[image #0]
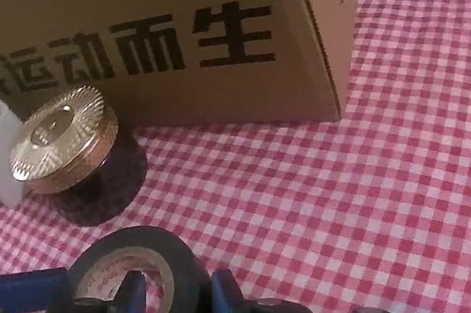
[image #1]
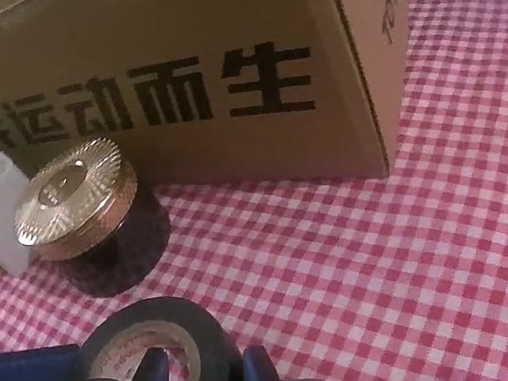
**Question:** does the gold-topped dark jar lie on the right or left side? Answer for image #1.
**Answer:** left

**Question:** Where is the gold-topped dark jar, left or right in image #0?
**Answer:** left

